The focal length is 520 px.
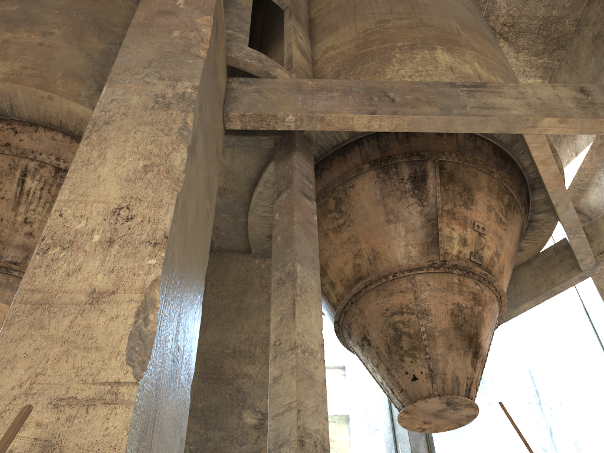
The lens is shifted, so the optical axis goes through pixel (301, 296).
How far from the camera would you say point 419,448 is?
25.4ft

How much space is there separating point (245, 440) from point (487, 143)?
4276 mm

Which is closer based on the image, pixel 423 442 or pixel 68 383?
pixel 68 383

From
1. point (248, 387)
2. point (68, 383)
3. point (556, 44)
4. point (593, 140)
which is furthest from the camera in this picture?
point (556, 44)

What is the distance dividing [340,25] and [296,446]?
5.59 meters

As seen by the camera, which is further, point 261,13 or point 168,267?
point 261,13

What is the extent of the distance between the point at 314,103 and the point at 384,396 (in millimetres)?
35743

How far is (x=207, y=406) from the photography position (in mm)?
5845

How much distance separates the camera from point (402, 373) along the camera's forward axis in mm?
5276

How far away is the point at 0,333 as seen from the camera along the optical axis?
2182 mm

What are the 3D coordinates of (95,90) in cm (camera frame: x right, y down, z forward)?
(-227, -227, 572)

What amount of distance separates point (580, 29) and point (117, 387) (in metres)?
11.3

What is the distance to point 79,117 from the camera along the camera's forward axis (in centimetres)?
557

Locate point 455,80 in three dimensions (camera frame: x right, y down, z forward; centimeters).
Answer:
(164, -231, 555)

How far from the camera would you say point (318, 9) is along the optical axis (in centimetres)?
732

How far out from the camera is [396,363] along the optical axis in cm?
533

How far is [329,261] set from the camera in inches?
235

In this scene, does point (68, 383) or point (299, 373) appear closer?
point (68, 383)

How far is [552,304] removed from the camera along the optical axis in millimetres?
26493

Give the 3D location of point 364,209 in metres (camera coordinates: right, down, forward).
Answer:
(0.69, -0.95, 5.68)

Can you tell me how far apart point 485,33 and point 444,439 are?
140 feet

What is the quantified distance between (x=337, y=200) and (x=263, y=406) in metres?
2.48

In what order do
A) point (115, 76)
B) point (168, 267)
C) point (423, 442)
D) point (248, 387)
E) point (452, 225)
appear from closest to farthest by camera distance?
point (168, 267) → point (115, 76) → point (452, 225) → point (248, 387) → point (423, 442)
